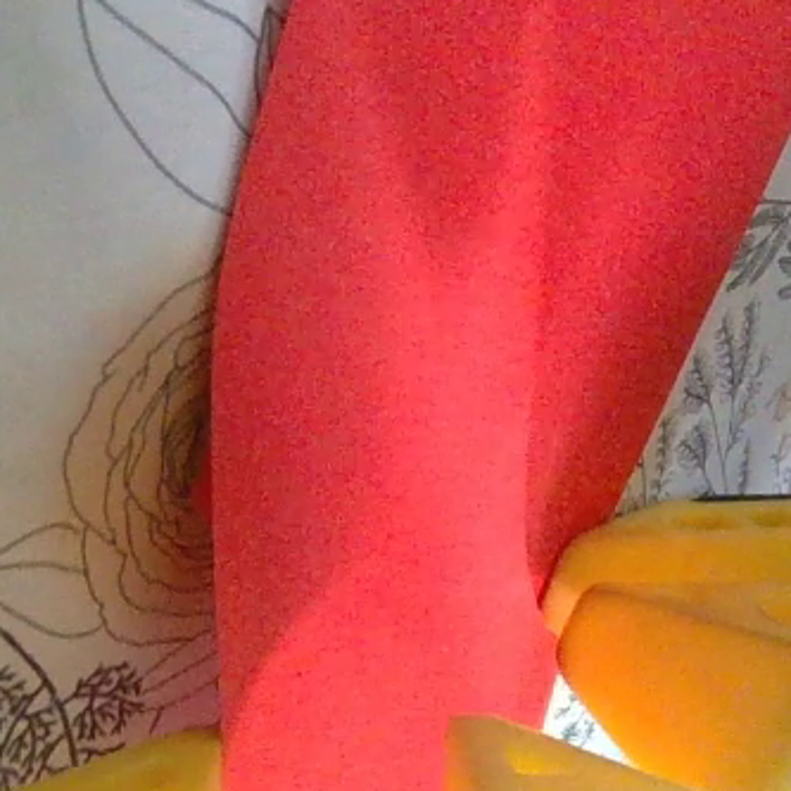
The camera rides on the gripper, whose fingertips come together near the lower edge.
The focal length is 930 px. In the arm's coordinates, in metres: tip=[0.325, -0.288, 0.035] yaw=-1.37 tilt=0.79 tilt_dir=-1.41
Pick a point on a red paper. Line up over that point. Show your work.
Red paper: at (549, 62)
Spot straight below the gripper: (238, 687)
Gap right in the picture ≈ 0.044 m
Gap up in the picture ≈ 0.062 m
Picture right, in the arm's axes = (cos(yaw), sin(yaw)) = (cos(-1.37), sin(-1.37)) = (0.199, -0.980)
Picture up, in the arm's axes = (-sin(yaw), cos(yaw)) = (0.980, 0.199)
Move = gap right × picture right + gap up × picture up = 0.044 × (0.199, -0.980) + 0.062 × (0.980, 0.199) = (0.070, -0.031) m
New position = tip + move = (0.325, -0.288) + (0.070, -0.031) = (0.395, -0.319) m
Length of the move = √(0.070² + (-0.031)²) = 0.077 m
Lined up before moving (within 0.02 m)? 0.077 ≥ 0.02, so no
